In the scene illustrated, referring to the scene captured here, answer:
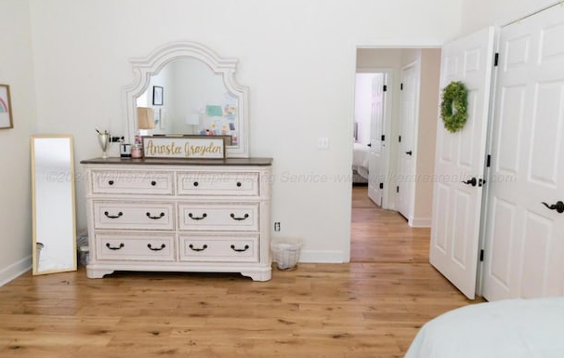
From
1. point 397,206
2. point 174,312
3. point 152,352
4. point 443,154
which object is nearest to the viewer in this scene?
point 152,352

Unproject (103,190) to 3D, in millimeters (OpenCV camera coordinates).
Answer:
(-1487, 93, 3589)

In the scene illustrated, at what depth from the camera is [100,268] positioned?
3.66 m

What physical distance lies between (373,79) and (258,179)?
423cm

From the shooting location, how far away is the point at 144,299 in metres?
3.26

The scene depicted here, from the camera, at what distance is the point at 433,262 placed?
3982mm

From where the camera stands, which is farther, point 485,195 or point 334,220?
point 334,220

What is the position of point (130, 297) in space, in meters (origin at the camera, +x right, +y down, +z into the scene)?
(-1.16, 0.90, 3.31)

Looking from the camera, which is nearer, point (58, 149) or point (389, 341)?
point (389, 341)

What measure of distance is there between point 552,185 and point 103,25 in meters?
3.71

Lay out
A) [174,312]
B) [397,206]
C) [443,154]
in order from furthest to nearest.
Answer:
[397,206], [443,154], [174,312]

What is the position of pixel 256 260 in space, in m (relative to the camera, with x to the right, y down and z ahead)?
(-0.21, 0.69, 3.62)

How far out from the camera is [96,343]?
262 cm

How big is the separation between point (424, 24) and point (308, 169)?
164cm

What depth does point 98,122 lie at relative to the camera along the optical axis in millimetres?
3971

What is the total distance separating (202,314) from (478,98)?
8.20 ft

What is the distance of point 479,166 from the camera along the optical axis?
10.2 feet

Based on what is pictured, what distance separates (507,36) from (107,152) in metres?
3.39

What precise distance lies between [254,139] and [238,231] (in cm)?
88

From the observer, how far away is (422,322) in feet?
9.57

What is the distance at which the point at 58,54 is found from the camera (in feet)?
12.8

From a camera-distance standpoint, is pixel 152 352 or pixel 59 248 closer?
pixel 152 352

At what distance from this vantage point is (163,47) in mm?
3799
